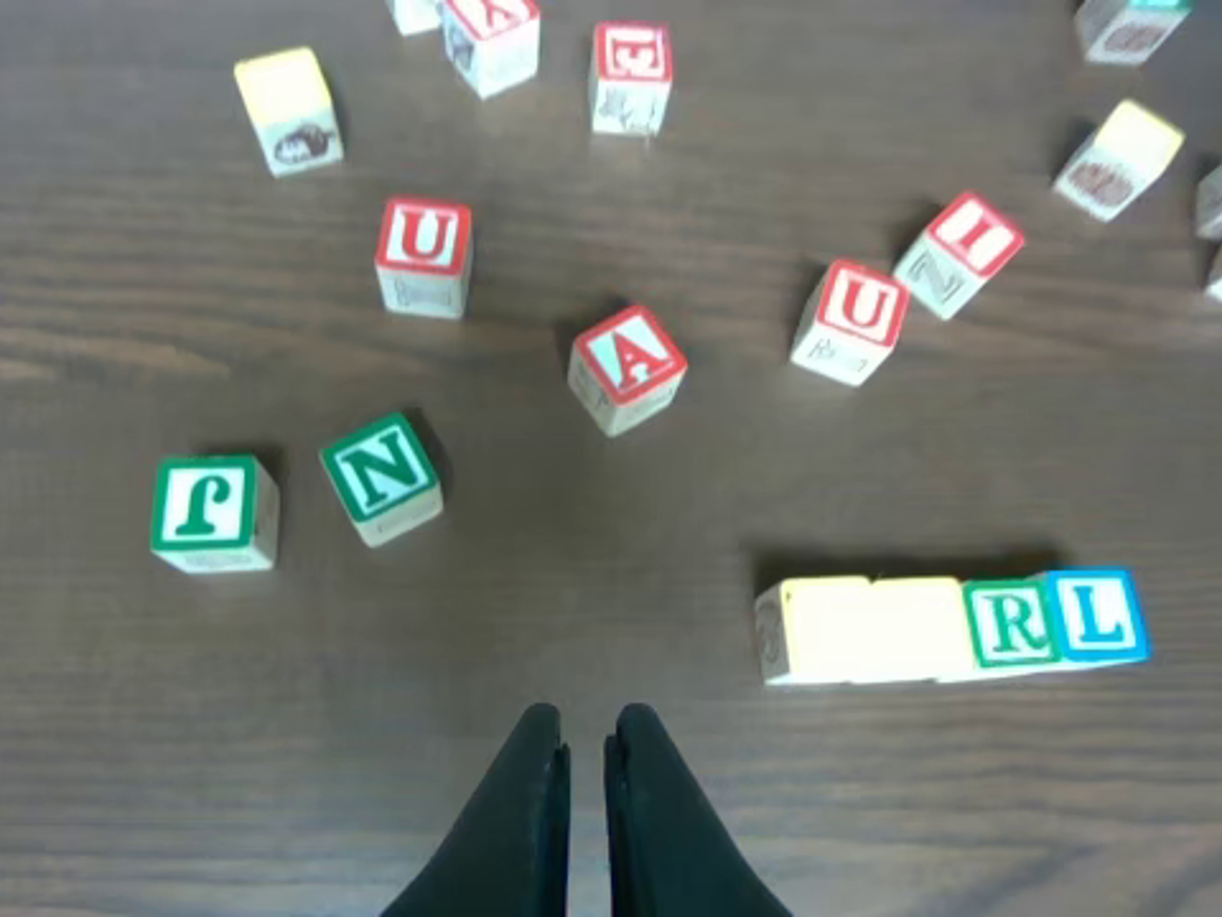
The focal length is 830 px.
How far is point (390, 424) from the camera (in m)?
0.265
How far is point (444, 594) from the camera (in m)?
0.279
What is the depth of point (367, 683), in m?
0.266
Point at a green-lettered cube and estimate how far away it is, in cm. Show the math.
Pixel: (385, 482)
Edges: (341, 502), (427, 458)
Size in pixels = √((427 - 341)² + (502 - 458)²) = 97 px
Actual size ≈ 3.0 cm
Distance from the camera = focal length × actual size / size in pixels = 830 × 3.0 / 97 = 25.7 cm
